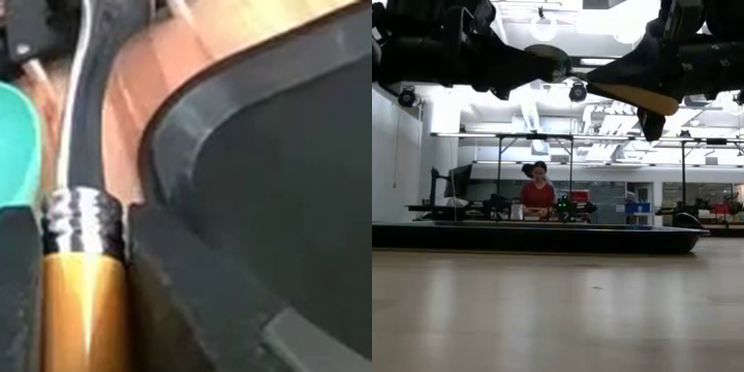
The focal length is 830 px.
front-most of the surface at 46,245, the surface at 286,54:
The surface at 46,245
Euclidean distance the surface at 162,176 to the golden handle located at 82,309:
31.1 cm
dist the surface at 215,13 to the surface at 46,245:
46.0 cm
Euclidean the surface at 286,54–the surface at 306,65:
1.1 cm
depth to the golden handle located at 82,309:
9.3 cm
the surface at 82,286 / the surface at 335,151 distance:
31.7 cm
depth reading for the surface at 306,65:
44.7 cm
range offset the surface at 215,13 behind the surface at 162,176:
13.7 cm
